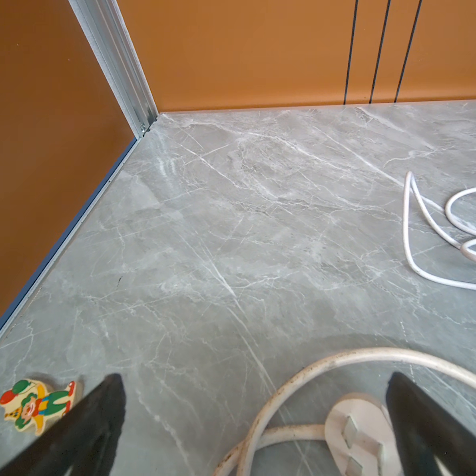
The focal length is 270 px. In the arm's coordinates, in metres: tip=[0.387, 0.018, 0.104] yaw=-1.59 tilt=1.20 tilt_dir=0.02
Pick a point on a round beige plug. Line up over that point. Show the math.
Round beige plug: at (361, 436)
Spot straight below the gripper: (269, 428)
Error right in the image: about 0.046 m
Error up in the image: about -0.006 m
Image right, in the arm's axes = (cos(yaw), sin(yaw)) = (cos(-1.59), sin(-1.59)) = (-0.019, -1.000)
Image up, in the arm's axes = (-sin(yaw), cos(yaw)) = (1.000, -0.019)
Move = error right * image right + error up * image up = 0.046 * (-0.019, -1.000) + (-0.006) * (1.000, -0.019) = (-0.007, -0.046) m
Target = tip + move = (0.387, 0.018) + (-0.007, -0.046) = (0.380, -0.028) m
Distance to move = sqrt((-0.007)^2 + (-0.046)^2) = 0.047 m
Lined up before the move (within 0.02 m)? 0.047 >= 0.02, so no
